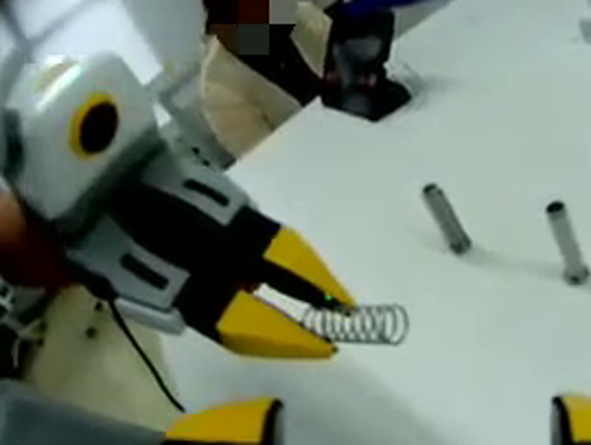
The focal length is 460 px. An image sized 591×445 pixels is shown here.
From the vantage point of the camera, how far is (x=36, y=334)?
3.41 metres

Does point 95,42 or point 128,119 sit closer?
point 128,119

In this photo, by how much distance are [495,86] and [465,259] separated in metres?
0.27

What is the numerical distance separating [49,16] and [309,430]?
475.0 cm

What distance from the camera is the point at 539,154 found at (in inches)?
13.40

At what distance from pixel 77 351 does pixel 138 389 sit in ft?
3.42

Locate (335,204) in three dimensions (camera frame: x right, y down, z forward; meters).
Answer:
(0.042, -0.018, 0.482)

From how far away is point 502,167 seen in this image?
359mm

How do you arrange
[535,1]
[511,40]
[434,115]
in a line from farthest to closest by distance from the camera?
[535,1], [511,40], [434,115]

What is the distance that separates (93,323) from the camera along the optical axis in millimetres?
2857

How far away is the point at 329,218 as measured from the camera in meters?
0.47

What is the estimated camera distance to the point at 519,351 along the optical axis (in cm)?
22.5

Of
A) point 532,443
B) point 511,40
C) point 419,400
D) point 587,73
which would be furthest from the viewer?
point 511,40

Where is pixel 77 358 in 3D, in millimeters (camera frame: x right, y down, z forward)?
(-1427, 854, 2617)

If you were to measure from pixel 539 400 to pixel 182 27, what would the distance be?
473.6 cm

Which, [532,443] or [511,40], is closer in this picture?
[532,443]

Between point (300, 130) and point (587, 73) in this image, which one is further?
point (300, 130)

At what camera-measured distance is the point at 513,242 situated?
0.948ft

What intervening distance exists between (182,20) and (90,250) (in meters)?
4.66

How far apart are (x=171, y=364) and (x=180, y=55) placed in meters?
4.41

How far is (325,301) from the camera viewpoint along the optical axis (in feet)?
0.64

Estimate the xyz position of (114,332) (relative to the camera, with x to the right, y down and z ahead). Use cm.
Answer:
(-109.3, 64.0, 253.0)

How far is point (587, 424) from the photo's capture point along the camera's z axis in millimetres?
77
